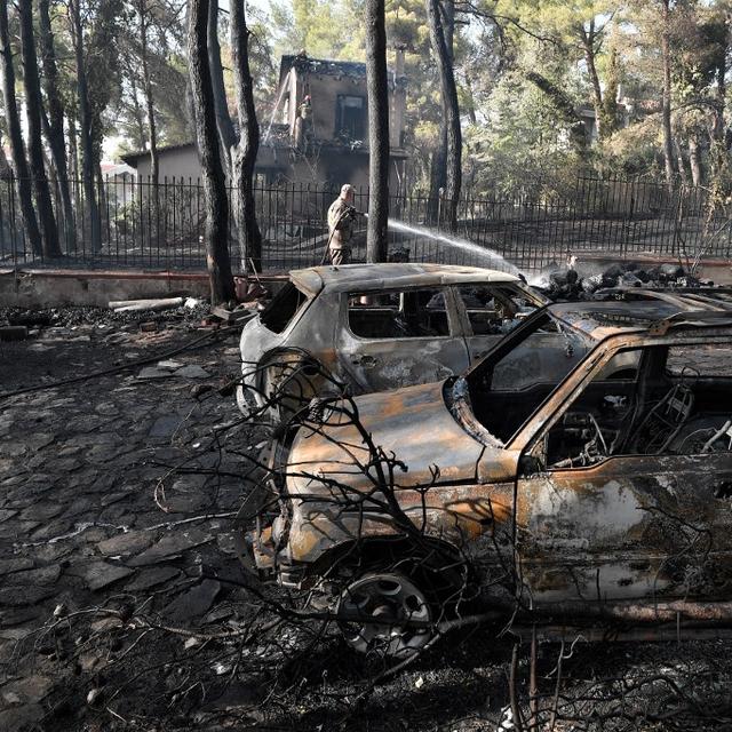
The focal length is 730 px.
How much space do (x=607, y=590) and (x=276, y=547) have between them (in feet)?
5.17

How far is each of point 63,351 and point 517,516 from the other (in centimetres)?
886

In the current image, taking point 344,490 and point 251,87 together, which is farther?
point 251,87

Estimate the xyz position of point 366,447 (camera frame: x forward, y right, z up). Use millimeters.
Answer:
(3680, 3, -412)

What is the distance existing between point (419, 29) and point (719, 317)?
48.9m

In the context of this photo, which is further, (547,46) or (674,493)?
(547,46)

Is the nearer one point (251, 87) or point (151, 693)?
point (151, 693)

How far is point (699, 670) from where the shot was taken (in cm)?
344

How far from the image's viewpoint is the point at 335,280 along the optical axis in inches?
238

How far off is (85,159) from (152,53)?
565cm

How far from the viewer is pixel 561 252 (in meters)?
17.2

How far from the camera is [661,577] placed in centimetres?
335

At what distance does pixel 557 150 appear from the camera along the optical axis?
3419 centimetres

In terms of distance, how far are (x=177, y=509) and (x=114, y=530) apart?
479 millimetres

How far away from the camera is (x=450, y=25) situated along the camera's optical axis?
3159cm

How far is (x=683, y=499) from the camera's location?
130 inches

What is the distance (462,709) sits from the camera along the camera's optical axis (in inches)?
129

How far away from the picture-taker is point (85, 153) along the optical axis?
27.2 m

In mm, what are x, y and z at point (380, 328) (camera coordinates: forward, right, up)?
(6609, 130, 337)

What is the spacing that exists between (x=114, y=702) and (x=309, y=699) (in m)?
0.90

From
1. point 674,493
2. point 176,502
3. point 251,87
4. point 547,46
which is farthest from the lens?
point 547,46

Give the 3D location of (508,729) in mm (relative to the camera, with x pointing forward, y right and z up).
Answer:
(2910, 568, -1448)

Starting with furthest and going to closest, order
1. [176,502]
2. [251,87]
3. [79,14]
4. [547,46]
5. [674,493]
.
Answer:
[547,46] → [79,14] → [251,87] → [176,502] → [674,493]
